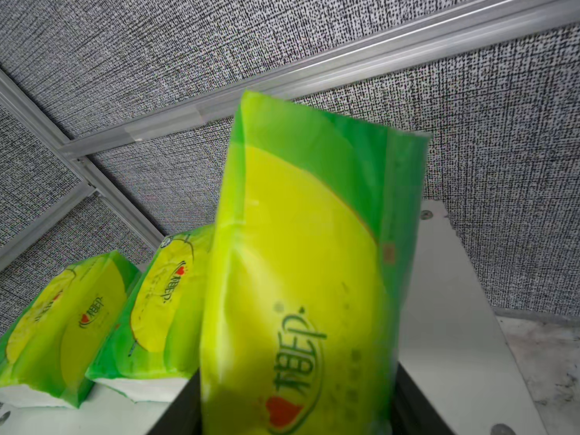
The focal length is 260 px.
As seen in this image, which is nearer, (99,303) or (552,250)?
(99,303)

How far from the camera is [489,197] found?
0.363 m

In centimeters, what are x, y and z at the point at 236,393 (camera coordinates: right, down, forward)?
(-1.2, 3.8, 6.1)

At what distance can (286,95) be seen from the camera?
1.065ft

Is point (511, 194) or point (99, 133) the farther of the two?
point (99, 133)

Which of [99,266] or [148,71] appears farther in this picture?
[148,71]

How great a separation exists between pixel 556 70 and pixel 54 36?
0.715m

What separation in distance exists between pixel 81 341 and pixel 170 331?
14.7cm

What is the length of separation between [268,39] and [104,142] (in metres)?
0.412

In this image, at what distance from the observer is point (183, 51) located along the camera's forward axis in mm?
389

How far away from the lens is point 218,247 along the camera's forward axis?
0.066m

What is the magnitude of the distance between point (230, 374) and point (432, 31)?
12.01 inches

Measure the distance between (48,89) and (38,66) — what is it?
0.050 meters

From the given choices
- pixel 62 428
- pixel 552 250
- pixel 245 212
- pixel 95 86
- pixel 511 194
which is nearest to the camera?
pixel 245 212

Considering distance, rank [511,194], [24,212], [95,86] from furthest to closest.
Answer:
[24,212]
[95,86]
[511,194]

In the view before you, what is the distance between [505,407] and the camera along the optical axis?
0.475 feet

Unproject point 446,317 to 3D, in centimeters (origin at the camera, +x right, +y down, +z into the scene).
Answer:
(11.6, 6.9, 19.0)

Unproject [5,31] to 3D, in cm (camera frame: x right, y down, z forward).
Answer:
(-52.2, -31.9, 49.3)

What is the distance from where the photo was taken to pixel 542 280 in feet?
1.398

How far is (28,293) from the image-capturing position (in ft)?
2.040

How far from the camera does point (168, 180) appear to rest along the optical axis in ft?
2.140

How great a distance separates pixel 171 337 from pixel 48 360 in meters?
0.149

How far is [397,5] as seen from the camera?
259 mm
